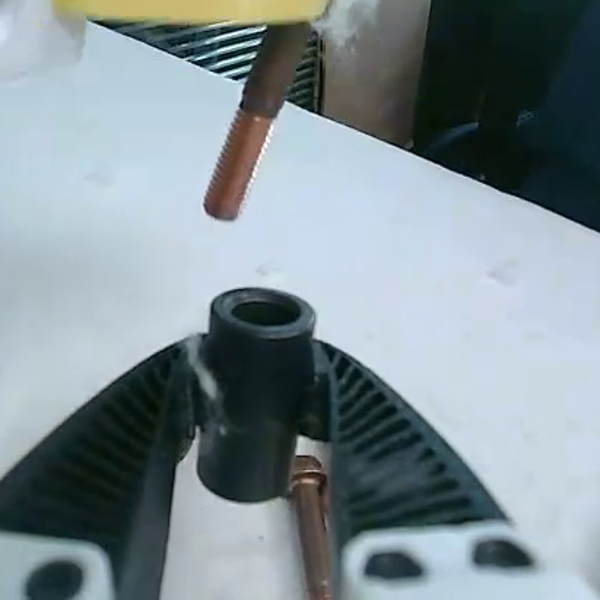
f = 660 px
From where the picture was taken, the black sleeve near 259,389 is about 11.6 cm away.
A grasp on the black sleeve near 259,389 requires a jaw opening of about 2.1 cm.
